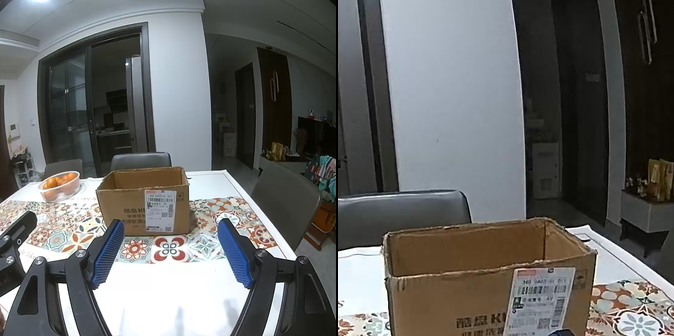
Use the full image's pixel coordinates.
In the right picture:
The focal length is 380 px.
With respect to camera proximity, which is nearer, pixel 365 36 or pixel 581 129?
pixel 365 36

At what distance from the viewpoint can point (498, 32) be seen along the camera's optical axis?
1.615 m

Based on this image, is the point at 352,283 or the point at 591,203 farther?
the point at 591,203

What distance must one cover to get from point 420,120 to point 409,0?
1.760 ft

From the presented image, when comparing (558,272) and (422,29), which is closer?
(558,272)

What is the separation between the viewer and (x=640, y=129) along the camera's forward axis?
2736 millimetres

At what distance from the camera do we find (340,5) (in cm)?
157.3

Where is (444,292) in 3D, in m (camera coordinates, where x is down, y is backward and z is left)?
(0.121, -0.352, 0.057)

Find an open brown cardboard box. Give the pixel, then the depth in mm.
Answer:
(489, 299), 369 mm

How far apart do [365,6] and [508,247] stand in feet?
4.466

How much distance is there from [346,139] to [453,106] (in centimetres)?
54.5

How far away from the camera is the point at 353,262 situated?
0.714 meters

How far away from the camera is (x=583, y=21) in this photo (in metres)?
3.149

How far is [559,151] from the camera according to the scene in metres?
3.859

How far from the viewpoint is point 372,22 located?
4.795 feet

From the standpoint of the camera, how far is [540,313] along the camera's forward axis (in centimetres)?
39.2

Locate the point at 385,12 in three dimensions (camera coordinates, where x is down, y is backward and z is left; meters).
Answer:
(-0.681, -1.463, 0.468)

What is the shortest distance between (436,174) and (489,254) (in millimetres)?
1153
